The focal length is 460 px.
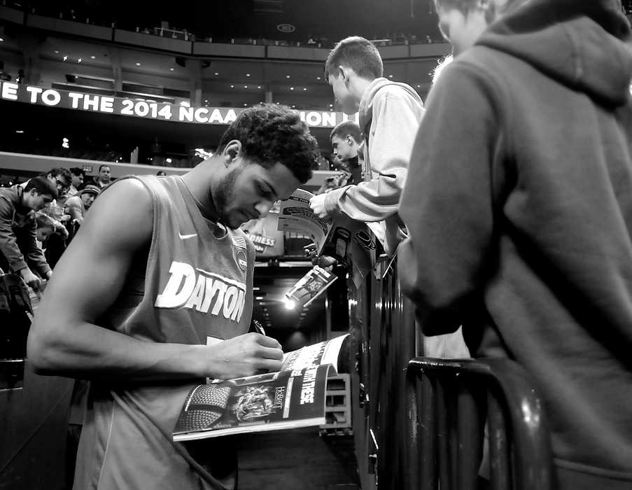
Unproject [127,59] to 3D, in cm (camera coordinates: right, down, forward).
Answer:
(-978, -962, 2403)

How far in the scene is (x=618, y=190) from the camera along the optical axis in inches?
26.1

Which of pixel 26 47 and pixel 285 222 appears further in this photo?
pixel 26 47

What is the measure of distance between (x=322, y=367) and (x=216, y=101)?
28.1 meters

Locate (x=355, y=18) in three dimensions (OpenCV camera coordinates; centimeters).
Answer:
(231, -1311, 2678)

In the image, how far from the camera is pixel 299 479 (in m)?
4.26

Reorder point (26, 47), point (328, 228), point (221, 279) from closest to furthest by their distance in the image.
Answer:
point (221, 279)
point (328, 228)
point (26, 47)

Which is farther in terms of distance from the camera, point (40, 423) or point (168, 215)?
point (40, 423)

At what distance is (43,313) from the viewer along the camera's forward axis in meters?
1.08

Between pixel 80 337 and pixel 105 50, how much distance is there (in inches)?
1037

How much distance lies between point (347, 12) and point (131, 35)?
11761mm

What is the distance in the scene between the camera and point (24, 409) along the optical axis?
238cm

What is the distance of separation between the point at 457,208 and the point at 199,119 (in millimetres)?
23371

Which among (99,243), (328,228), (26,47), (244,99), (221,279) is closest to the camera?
(99,243)

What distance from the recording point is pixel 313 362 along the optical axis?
112 centimetres

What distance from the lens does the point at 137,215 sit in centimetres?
118

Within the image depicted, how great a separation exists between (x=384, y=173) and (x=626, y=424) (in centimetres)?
136

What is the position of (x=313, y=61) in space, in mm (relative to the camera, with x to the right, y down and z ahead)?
(-149, -9777, 24609)

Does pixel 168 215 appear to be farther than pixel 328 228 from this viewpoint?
No

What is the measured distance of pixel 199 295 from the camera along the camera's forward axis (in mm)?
1284

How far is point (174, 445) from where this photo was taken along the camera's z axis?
1.14 meters

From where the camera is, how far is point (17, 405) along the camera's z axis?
2275mm

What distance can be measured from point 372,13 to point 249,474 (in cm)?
2670
